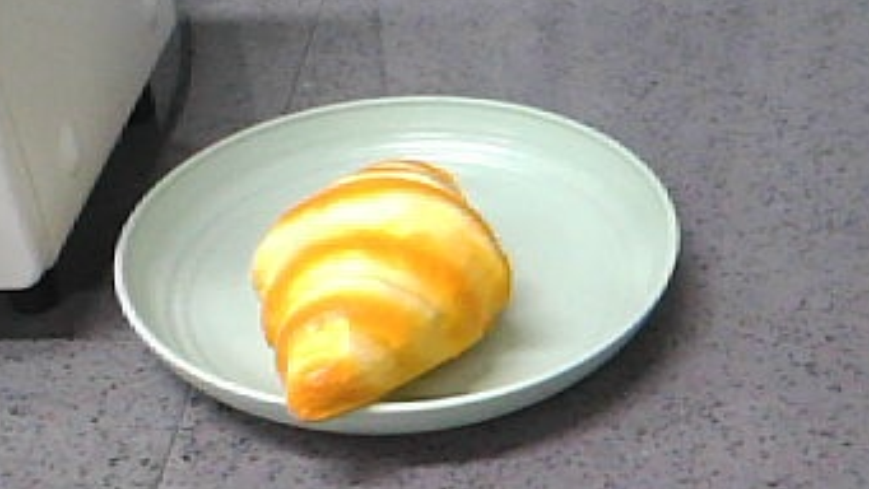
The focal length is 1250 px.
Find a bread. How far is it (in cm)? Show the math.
Position in the image: (378, 276)
Edges: (268, 339), (482, 220)
Size in the image = √((482 − 268)² + (339 − 220)²) = 245 px
Actual size ≈ 7.6 cm
Distance = focal length × actual size ÷ size in the image = 1250 × 7.6 ÷ 245 = 38.8 cm
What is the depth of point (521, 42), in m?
0.62
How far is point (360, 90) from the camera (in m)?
0.59
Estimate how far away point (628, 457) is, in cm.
38.5
